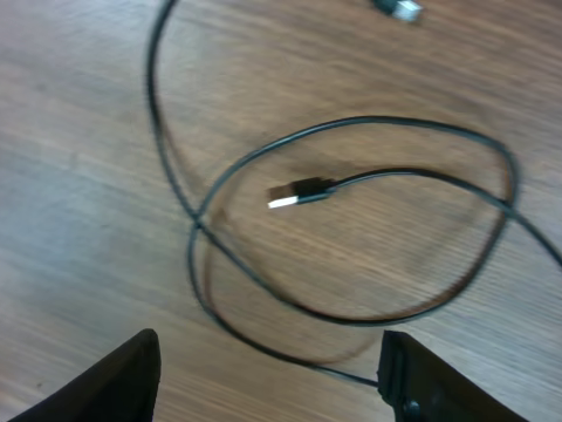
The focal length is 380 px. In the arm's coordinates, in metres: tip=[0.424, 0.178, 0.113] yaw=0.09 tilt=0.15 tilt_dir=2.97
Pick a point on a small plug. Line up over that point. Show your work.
Small plug: at (307, 191)
Where the gripper would land: (309, 194)
Error right in the image: about -0.001 m
Error up in the image: about 0.001 m
Image right, in the arm's axes = (cos(yaw), sin(yaw)) = (cos(0.09), sin(0.09)) = (0.996, 0.090)
Image up, in the arm's axes = (-sin(yaw), cos(yaw)) = (-0.090, 0.996)
Move = error right * image right + error up * image up = -0.001 * (0.996, 0.090) + 0.001 * (-0.090, 0.996) = (-0.001, 0.001) m
Target = tip + move = (0.424, 0.178) + (-0.001, 0.001) = (0.423, 0.179) m
Length of the move = sqrt((-0.001)^2 + 0.001^2) = 0.001 m
Lined up to begin with (within 0.02 m)? 0.001 < 0.02, so yes
